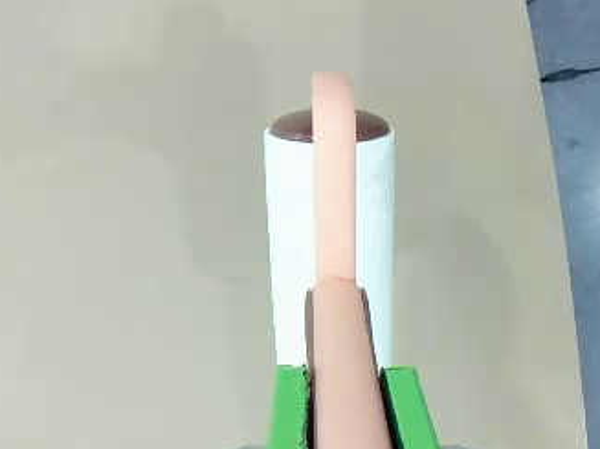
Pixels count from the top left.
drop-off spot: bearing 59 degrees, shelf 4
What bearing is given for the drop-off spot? The drop-off spot's bearing is 59 degrees.
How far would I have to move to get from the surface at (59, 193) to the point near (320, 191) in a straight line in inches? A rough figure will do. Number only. 9
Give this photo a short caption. Gripper over a white cylinder
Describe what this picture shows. A gripper with green parts and a pinkish finger reaches over a white cylindrical object with a dark reddish-brown end, on a plain beige surface.
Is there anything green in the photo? Yes, there are green pieces at the bottom edge.
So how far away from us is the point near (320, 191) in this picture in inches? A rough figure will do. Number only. 7
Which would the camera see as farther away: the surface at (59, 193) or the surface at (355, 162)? surface at (59, 193)
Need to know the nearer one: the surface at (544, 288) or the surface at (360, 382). surface at (360, 382)
